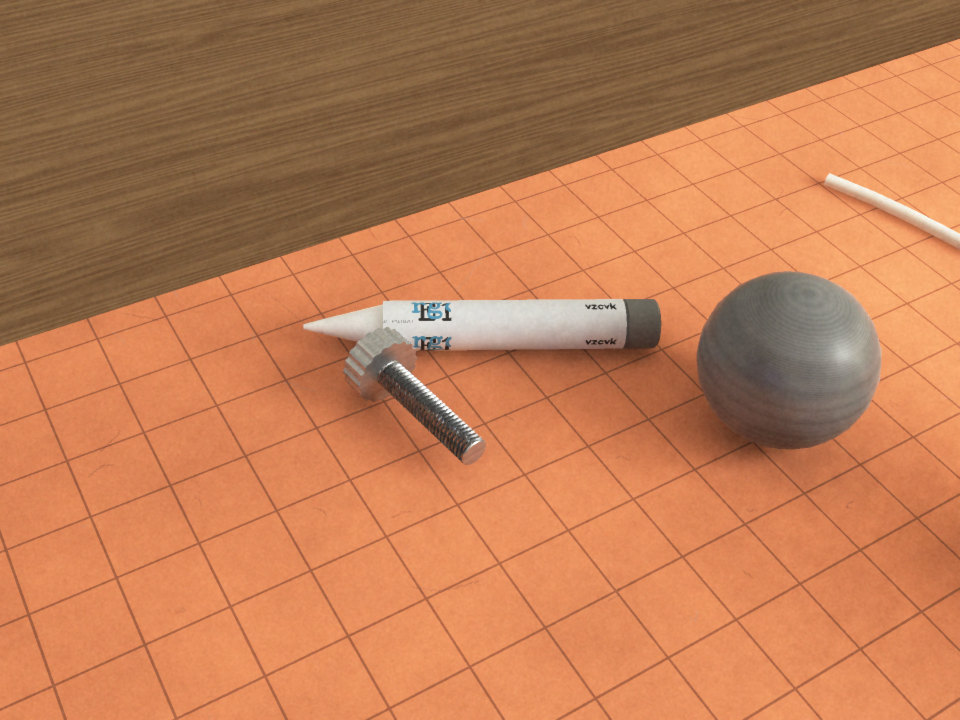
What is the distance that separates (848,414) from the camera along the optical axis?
0.327 metres

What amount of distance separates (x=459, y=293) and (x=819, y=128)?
8.03 inches

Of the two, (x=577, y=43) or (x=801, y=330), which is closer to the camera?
(x=801, y=330)

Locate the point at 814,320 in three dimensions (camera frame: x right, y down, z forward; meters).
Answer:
(0.099, -0.012, 0.320)

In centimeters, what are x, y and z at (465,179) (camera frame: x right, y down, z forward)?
(-2.0, -25.4, 152.4)

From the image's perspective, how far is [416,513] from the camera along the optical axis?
1.088 feet

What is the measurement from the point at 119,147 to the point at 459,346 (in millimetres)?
1305

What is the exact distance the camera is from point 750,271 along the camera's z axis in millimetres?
421

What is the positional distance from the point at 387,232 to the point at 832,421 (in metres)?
0.188

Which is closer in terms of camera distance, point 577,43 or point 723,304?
point 723,304

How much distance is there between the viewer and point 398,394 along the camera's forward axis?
34.9 centimetres

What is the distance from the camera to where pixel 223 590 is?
0.309m

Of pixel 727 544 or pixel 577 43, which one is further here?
pixel 577 43

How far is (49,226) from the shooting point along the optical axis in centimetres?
140.8

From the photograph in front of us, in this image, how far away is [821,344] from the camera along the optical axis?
0.318 meters

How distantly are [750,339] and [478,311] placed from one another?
0.095 metres

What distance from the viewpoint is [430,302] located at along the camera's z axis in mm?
374

